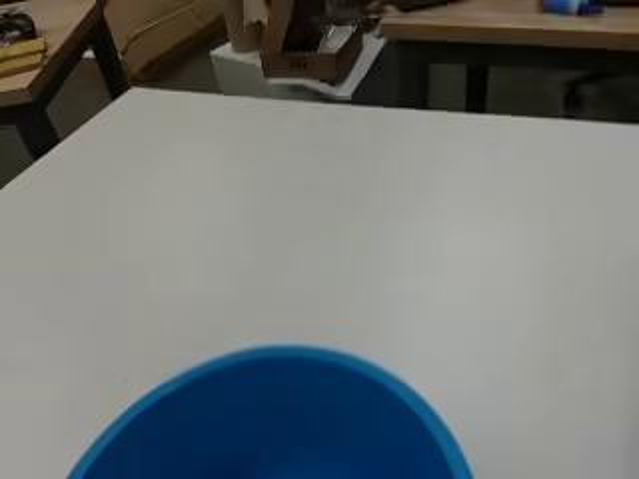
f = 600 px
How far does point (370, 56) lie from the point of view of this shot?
~154.5 cm
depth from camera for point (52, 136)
~105.5 cm
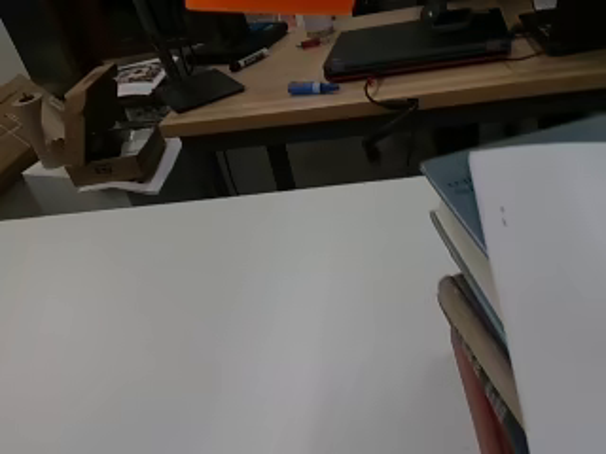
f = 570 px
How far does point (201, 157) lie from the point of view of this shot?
~123.6 cm
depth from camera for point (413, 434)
~36.0 cm
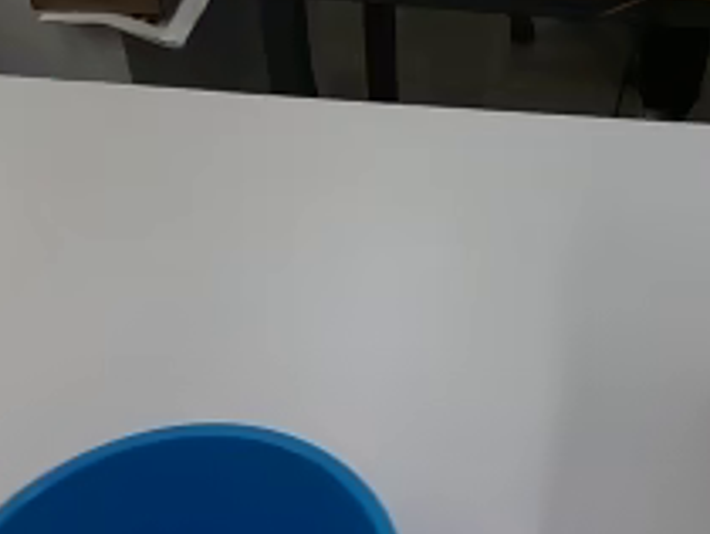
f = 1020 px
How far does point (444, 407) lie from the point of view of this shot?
~54.0 cm
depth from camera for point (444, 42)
~250.2 cm
